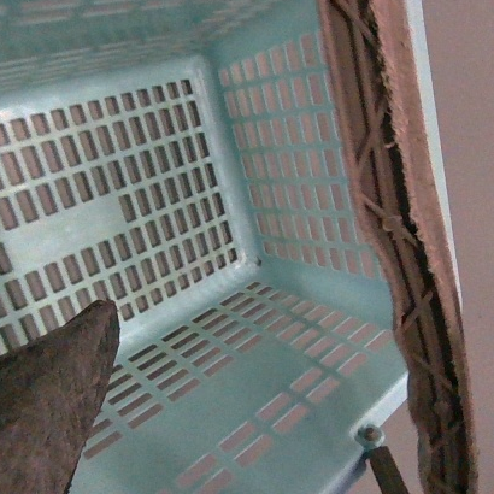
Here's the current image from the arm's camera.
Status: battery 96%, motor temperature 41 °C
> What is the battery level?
The battery is at 96%.
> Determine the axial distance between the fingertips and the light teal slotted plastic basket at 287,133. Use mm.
270 millimeters
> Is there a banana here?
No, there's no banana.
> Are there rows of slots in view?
Yes, many rows of rectangular slots can be seen.
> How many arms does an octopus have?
An octopus has eight arms.
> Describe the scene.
The camera looks closely into a light teal plastic container with slotted sides and a slotted base. A dark, pointed shape enters from the left, and a brownish strip with a rough edge and crossing ribs runs down the right. The surface behind it looks plain and greyish.
